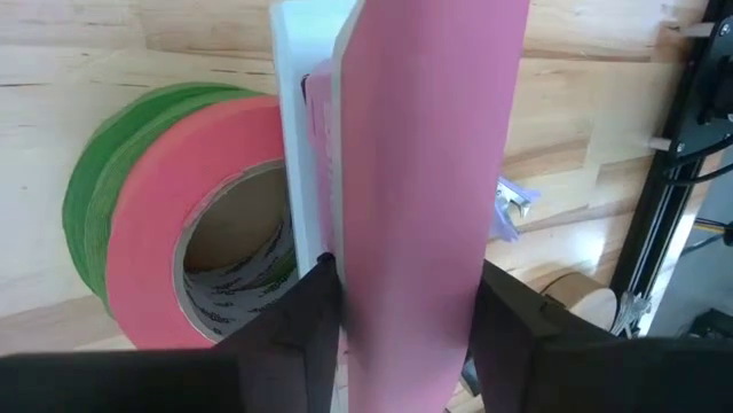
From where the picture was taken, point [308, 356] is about 6.2 cm away.
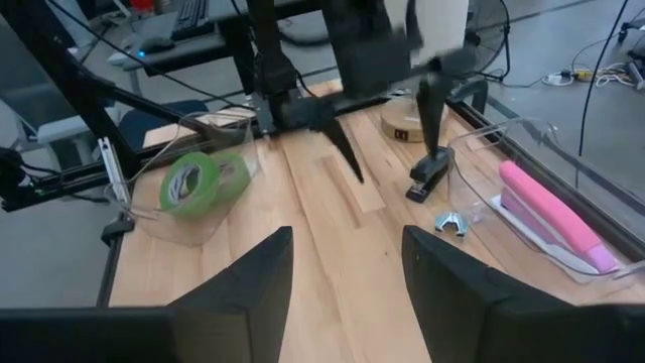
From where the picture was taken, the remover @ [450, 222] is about 49.8 cm away.
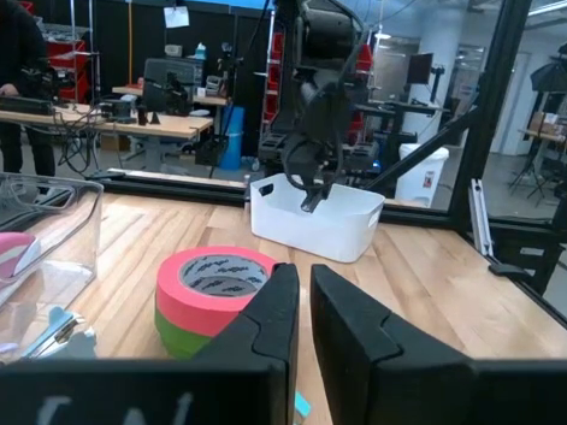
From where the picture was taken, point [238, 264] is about 38.5 cm away.
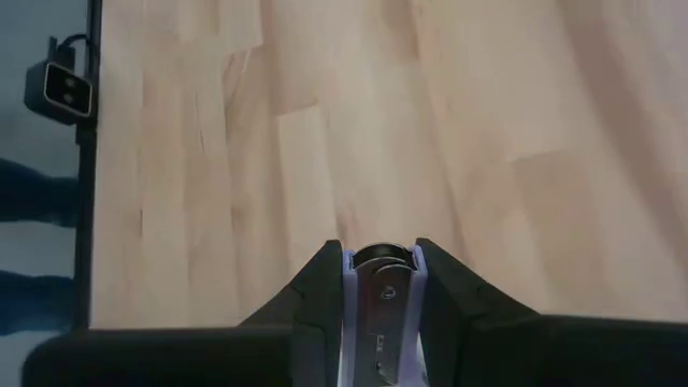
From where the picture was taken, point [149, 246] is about 31.7 cm away.
